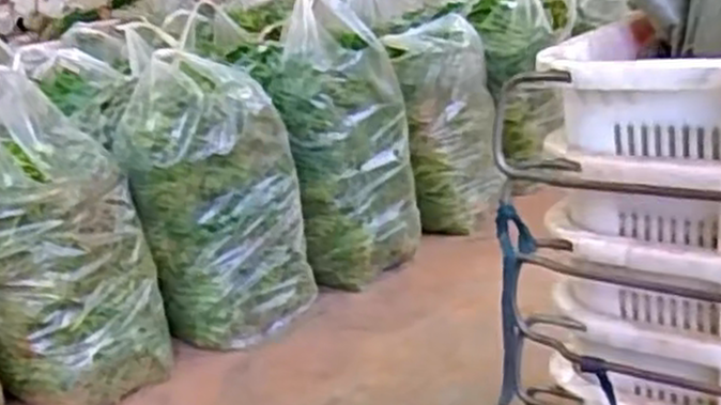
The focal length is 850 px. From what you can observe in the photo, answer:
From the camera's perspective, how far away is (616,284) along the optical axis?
0.772 meters

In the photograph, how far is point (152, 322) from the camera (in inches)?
60.88

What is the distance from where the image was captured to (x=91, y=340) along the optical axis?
4.785 feet

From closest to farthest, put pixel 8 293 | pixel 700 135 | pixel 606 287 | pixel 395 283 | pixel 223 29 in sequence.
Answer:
pixel 700 135 → pixel 606 287 → pixel 8 293 → pixel 395 283 → pixel 223 29

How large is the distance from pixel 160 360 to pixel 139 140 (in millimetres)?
404

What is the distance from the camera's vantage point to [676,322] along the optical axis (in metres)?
0.743

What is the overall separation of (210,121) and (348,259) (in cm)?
45.8

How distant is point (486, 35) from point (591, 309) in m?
1.513

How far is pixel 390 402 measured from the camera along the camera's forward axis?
1492 mm

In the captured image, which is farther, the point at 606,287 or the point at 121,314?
the point at 121,314

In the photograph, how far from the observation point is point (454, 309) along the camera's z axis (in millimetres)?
1732

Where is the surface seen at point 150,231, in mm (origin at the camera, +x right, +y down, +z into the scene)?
(-391, 54, 1569)

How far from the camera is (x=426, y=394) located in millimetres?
1508

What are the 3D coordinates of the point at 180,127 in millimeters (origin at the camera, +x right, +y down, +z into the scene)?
(-325, -135, 1525)

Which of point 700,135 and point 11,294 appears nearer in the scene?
point 700,135

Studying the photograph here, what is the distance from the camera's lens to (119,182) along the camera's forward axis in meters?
1.536

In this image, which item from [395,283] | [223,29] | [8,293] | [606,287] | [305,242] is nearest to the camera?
[606,287]

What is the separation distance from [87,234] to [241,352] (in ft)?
1.287

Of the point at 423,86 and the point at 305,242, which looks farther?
the point at 423,86

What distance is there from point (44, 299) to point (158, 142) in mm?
339

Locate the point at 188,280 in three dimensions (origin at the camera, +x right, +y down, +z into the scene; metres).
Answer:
(-0.325, 0.148, 1.599)

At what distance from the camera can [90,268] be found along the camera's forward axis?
145.4 cm

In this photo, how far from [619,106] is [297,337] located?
107.7 cm
